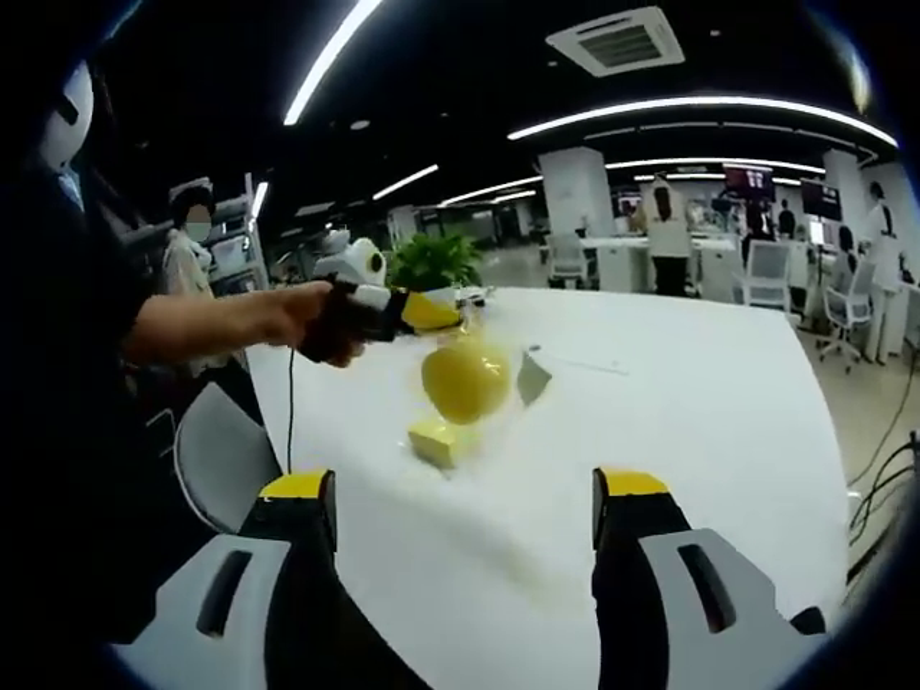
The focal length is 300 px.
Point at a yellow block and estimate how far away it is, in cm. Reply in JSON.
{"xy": [443, 440], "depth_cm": 38.6}
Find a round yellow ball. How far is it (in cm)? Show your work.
Location: (463, 380)
Endpoints: (431, 403), (505, 353)
Size in the image = √((505 − 431)² + (403 − 353)²) = 89 px
True size ≈ 7.0 cm
Depth = focal length × true size / size in the image = 300 × 7.0 / 89 = 23.6 cm
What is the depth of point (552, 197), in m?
4.890
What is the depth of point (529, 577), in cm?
21.4
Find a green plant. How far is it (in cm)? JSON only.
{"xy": [439, 262], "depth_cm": 93.7}
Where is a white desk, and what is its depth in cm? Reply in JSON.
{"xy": [676, 417], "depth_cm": 36.5}
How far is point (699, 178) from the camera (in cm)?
361.1
